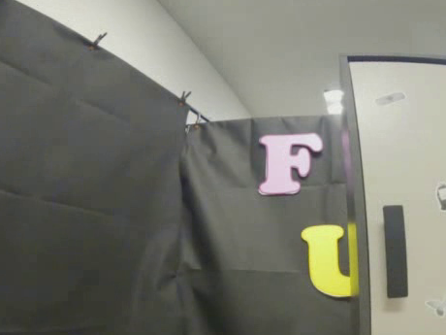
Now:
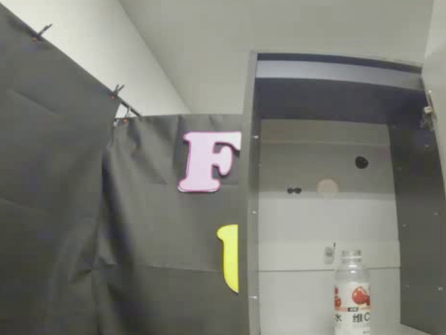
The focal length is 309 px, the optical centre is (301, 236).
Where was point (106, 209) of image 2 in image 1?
[187, 214]
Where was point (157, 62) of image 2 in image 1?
[214, 68]
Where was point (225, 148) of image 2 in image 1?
[302, 149]
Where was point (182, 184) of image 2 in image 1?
[262, 188]
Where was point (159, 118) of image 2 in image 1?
[231, 123]
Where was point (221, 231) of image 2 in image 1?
[306, 232]
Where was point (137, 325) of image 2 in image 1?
[223, 328]
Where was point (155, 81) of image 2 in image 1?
[216, 86]
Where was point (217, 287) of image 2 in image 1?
[304, 288]
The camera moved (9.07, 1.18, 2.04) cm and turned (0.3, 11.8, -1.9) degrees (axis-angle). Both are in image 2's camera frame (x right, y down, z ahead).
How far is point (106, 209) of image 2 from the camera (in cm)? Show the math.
In image 1: (187, 214)
Lens distortion: too large to triangulate
Estimated depth ≈ 113.2 cm
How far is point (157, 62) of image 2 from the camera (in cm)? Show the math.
In image 1: (214, 68)
Lens distortion: too large to triangulate
Estimated depth ≈ 234.2 cm
